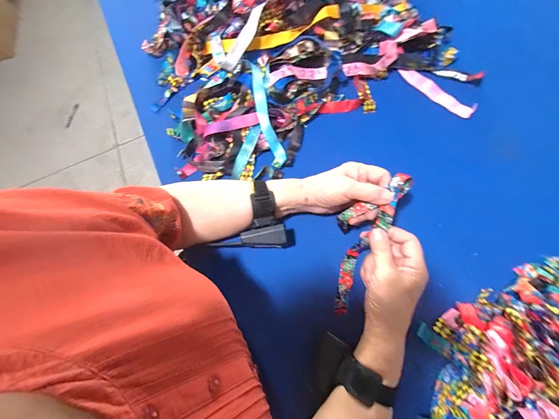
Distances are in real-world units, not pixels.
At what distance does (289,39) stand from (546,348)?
2.047 feet

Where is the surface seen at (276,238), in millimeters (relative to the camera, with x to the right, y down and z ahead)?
(-5, 45, 390)

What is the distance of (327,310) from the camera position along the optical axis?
380 millimetres

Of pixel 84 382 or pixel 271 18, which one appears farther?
pixel 271 18

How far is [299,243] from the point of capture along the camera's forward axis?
1.380 feet

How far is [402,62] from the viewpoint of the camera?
492 millimetres

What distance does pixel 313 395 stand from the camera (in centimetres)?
34.1

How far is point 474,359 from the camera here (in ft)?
1.103

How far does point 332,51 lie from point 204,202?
0.372m

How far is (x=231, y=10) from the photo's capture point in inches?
18.83

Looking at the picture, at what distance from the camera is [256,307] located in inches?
16.33

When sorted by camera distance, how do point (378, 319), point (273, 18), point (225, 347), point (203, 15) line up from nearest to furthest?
1. point (225, 347)
2. point (378, 319)
3. point (273, 18)
4. point (203, 15)

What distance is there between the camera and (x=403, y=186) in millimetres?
356

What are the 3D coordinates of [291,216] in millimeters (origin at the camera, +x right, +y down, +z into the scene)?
(20, 13, 431)

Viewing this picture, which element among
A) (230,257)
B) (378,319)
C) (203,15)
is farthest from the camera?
(203,15)

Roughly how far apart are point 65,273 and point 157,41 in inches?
23.49

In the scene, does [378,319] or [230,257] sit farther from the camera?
[230,257]

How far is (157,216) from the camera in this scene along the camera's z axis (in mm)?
333

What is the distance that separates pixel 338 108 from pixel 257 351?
44.6 centimetres

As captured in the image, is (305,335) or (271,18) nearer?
(305,335)

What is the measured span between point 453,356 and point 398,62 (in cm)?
50.8

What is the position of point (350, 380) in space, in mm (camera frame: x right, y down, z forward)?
(88, 211, 312)

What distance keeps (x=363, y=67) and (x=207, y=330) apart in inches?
19.96
